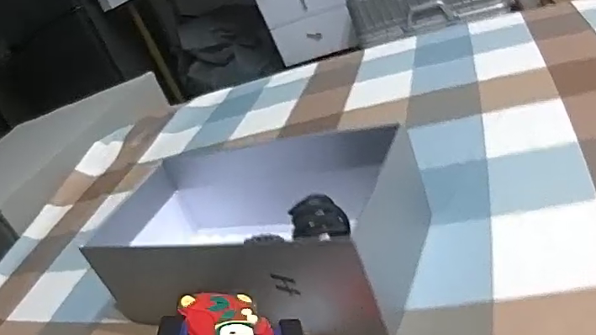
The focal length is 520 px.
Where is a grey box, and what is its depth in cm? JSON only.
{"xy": [354, 273], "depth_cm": 21.0}
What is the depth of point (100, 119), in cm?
69.8
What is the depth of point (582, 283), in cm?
19.5
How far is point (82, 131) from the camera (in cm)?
67.4
